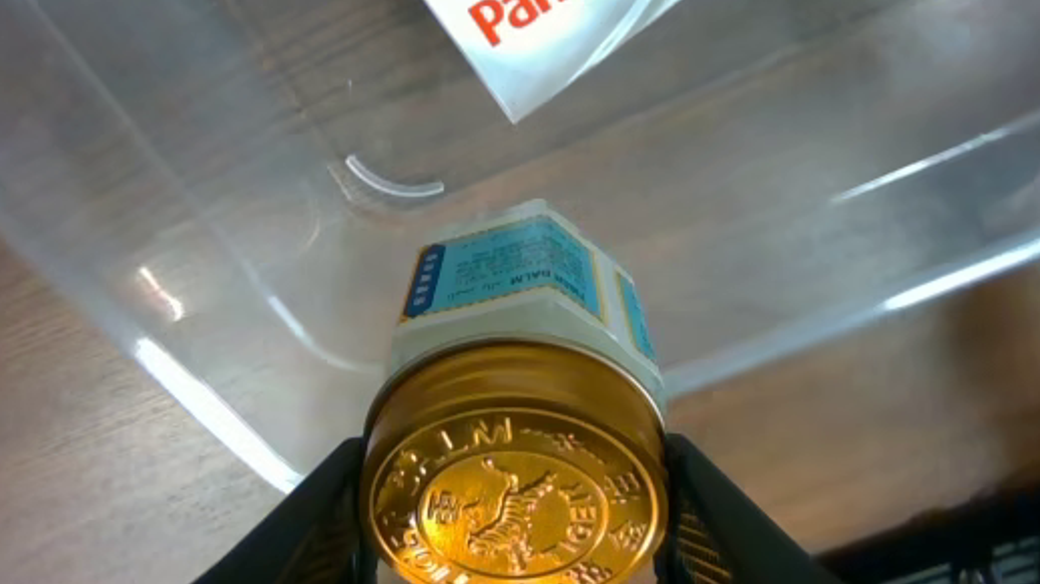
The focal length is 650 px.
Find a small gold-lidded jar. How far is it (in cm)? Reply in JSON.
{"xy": [512, 488], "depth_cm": 7.8}
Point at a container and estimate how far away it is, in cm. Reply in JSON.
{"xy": [179, 85], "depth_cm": 18.6}
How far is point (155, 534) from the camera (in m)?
0.287
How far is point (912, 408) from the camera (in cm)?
29.3
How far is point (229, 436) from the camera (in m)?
0.260
